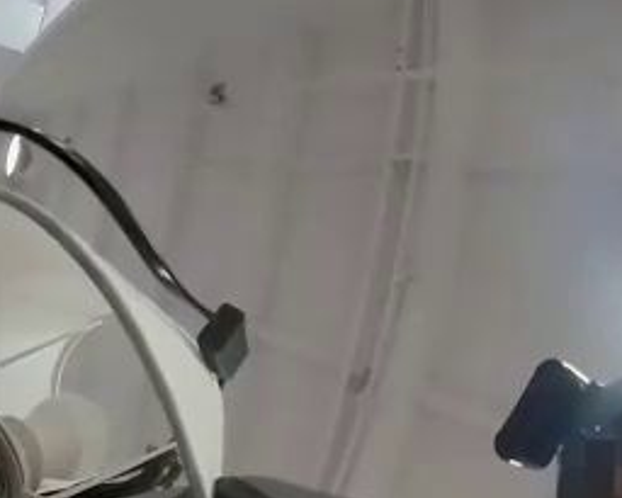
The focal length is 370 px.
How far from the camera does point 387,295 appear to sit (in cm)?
254.9

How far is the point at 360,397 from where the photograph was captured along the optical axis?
2.523 meters

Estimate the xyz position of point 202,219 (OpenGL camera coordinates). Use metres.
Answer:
(-0.963, 0.282, -3.256)

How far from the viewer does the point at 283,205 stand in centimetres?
295.8

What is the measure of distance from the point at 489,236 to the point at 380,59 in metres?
1.494

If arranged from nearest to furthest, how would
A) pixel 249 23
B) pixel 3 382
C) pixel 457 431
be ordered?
pixel 3 382
pixel 457 431
pixel 249 23

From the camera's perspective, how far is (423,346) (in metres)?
2.402

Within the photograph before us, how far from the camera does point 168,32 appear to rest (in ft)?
11.146

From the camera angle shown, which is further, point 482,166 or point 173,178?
point 173,178

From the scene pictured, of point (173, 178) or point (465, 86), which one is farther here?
point (173, 178)

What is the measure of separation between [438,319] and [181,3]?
3761 millimetres

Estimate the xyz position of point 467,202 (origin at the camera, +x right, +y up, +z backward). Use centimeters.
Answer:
(99.7, 30.0, -241.3)

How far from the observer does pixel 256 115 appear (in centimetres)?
312.3

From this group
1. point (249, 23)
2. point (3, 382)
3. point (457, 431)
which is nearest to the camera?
point (3, 382)

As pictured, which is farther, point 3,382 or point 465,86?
point 465,86

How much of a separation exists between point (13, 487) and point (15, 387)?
0.044 m

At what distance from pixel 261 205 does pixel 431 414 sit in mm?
1994

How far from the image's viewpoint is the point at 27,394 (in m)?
0.118

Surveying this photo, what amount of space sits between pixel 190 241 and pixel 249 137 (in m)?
1.080

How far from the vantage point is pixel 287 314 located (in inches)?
112.19

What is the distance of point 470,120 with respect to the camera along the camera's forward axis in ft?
8.049

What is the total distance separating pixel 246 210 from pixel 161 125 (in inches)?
54.88

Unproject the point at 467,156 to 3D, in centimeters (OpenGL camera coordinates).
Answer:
(101.9, 59.7, -243.9)
